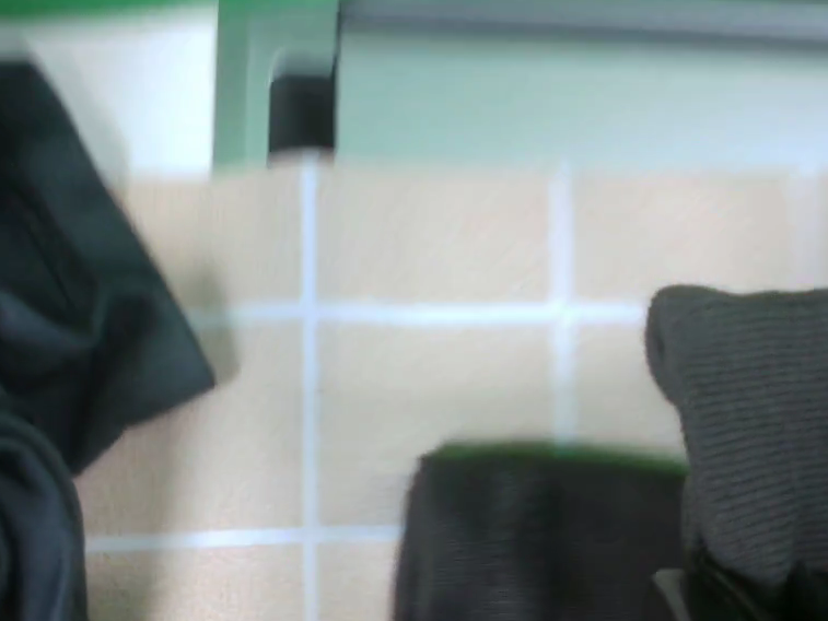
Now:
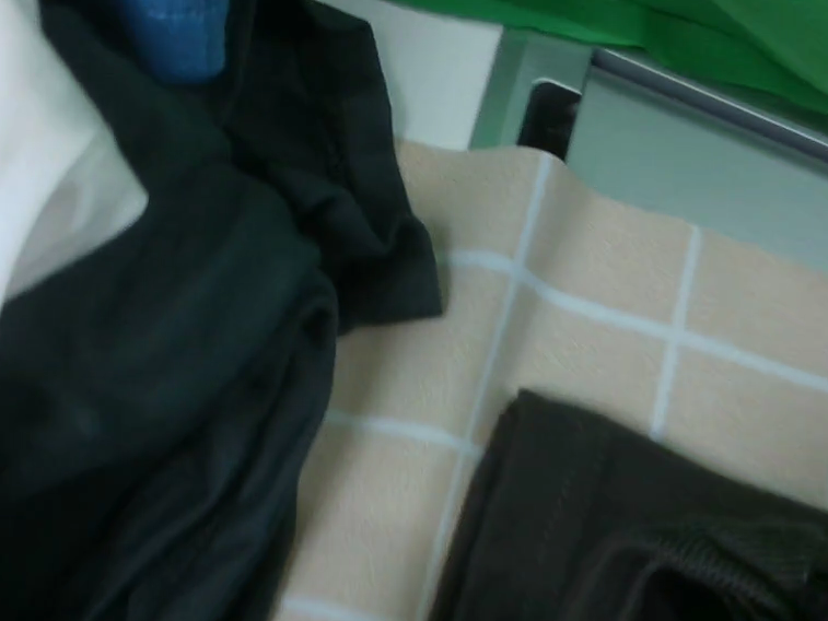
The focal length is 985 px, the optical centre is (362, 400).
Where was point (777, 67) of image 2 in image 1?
out of view
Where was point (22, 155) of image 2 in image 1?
out of view
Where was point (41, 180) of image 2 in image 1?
out of view
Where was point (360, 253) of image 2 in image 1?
[65, 364]
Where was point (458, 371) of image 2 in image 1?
[263, 452]
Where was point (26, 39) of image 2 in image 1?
out of view
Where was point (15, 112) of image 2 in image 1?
out of view
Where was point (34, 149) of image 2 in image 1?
out of view
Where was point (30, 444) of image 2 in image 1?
out of view
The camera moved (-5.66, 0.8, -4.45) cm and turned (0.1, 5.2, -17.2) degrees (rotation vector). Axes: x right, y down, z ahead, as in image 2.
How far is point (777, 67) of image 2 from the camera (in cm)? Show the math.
Same point in image 1: out of view, so can't triangulate
Depth by eye ≈ 24.7 cm
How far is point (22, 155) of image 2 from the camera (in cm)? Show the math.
Same point in image 1: out of view, so can't triangulate
Depth by eye ≈ 13.7 cm
